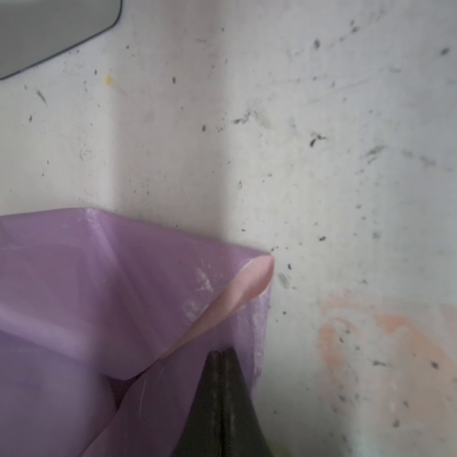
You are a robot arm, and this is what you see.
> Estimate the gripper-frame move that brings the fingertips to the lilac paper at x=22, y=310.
Left by 5.6 cm / up by 3.4 cm / back by 0.7 cm
